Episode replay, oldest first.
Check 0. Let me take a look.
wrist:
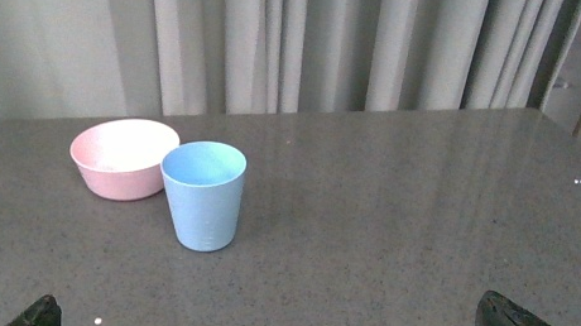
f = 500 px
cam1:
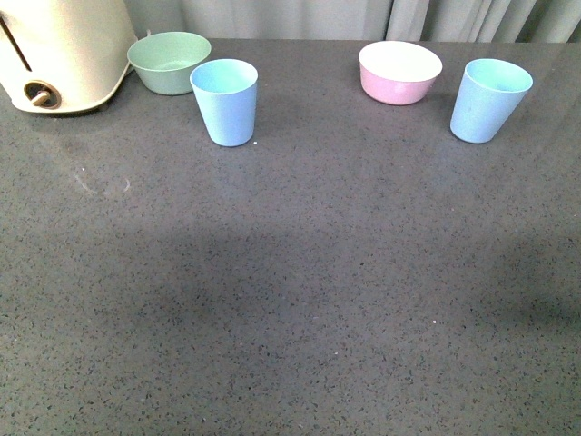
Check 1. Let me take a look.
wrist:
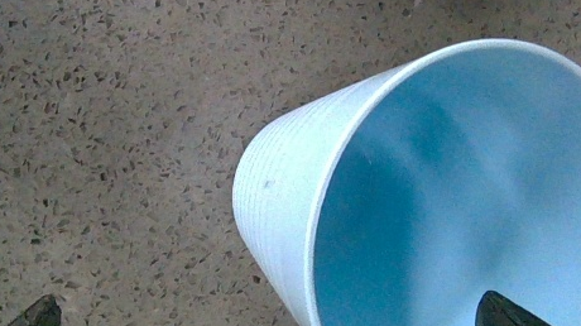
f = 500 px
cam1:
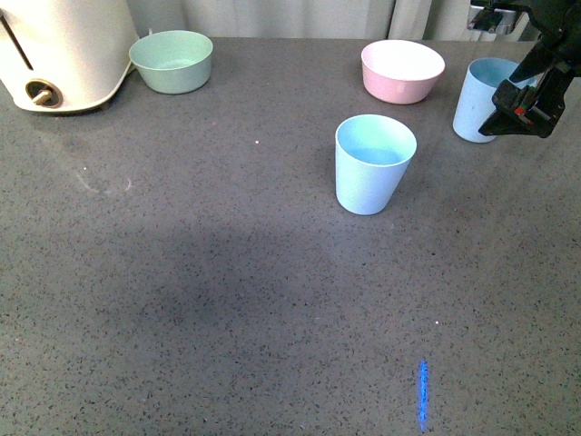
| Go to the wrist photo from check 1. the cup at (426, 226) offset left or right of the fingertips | 2 in to the right |
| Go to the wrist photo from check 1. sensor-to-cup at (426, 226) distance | 6 in |
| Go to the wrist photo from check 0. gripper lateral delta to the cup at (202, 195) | 1 in to the left |
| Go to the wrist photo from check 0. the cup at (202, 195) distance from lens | 17 in |
